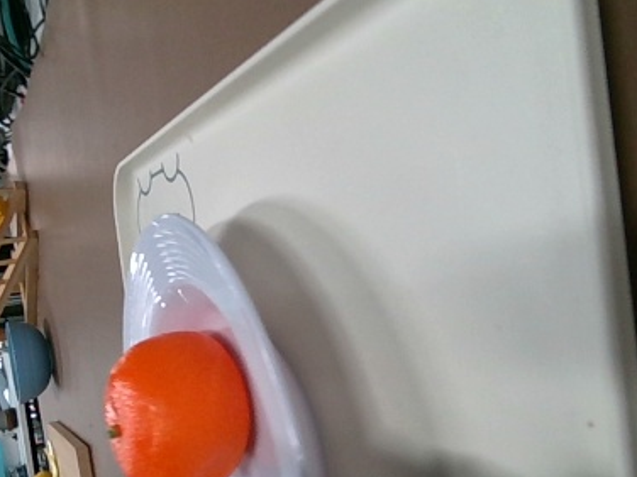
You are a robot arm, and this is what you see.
nearer the camera, the spot at (348, 437) or the spot at (99, 378): the spot at (348, 437)
the spot at (556, 259)/the spot at (60, 447) farther from lens: the spot at (60, 447)
depth at the spot at (143, 471): 10.8 in
the spot at (458, 100) distance from lens: 6.6 in
the spot at (532, 263) z-depth: 6.0 in
